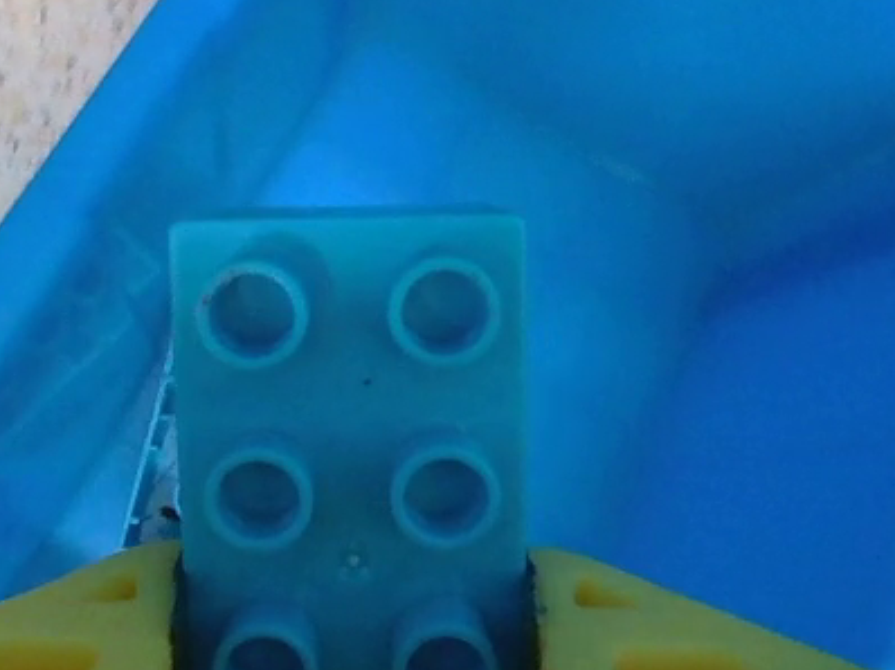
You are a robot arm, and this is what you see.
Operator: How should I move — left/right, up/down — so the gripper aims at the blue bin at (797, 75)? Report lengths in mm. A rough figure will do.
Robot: 94 right, then 26 up
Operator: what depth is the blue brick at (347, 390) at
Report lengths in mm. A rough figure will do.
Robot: 78
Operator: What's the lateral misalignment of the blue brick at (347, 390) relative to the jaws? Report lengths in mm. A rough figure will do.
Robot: 1 left
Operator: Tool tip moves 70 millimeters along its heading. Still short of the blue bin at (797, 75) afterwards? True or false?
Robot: True.
